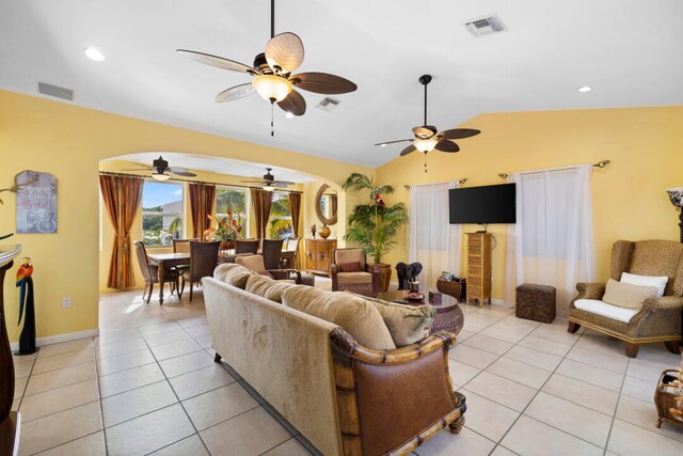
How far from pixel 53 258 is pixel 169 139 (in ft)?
6.33

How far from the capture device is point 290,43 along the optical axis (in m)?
1.76

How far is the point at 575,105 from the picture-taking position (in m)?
3.98

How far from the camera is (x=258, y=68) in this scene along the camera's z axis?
6.63 feet

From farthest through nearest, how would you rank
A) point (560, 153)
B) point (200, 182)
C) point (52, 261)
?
point (200, 182) > point (560, 153) > point (52, 261)

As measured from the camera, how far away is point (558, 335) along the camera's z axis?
3.55 meters

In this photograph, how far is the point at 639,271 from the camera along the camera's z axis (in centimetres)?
342

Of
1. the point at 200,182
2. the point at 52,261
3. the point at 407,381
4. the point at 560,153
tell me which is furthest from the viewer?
the point at 200,182

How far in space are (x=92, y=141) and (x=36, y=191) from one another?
2.54 feet

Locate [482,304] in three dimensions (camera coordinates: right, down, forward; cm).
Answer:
(234, 127, 486)

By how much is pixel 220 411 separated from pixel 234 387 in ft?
1.04

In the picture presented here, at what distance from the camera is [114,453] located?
5.56 ft

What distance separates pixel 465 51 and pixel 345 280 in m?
3.58

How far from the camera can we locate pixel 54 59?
2689 mm

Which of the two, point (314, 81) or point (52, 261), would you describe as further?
point (52, 261)

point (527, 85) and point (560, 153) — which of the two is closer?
point (527, 85)

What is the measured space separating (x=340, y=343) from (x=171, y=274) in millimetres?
4609

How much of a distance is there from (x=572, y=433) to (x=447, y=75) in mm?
3536

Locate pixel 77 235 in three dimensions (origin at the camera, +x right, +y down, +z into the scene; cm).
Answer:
(-305, 9, 339)

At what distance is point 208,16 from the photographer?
7.82 ft

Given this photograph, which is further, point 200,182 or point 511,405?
point 200,182

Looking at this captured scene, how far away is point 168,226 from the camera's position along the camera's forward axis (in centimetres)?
671

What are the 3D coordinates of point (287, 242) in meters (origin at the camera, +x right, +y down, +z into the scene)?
(-1.38, 0.38, 7.53)
